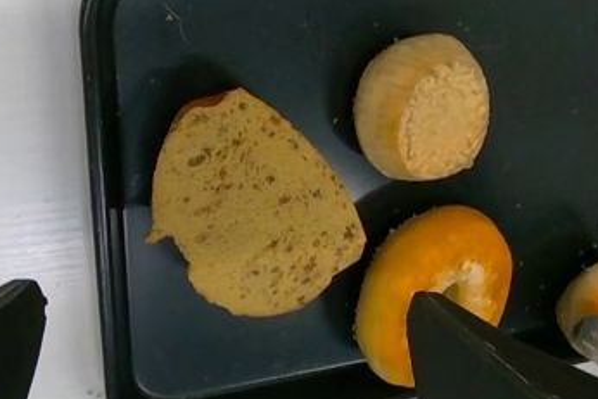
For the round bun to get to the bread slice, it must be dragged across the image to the left.
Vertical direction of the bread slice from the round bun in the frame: down
